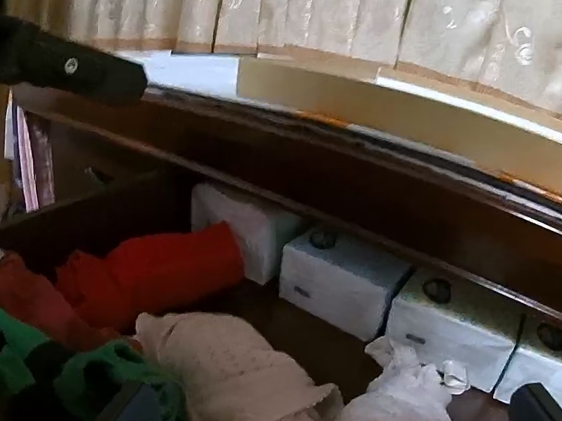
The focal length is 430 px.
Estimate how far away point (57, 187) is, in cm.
53.8
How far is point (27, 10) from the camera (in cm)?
105.9
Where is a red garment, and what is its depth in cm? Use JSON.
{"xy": [23, 293], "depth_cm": 19.0}
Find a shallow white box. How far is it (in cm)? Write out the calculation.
Position in the image: (345, 281)
Endpoints: (283, 251), (389, 303)
Span in the image = sqrt((389 - 283)^2 + (303 - 251)^2) = 118 px
True span ≈ 9.2 cm
Distance from the camera = focal length * true span / span in the image = 430 * 9.2 / 118 = 33.5 cm
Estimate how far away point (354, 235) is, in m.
0.251
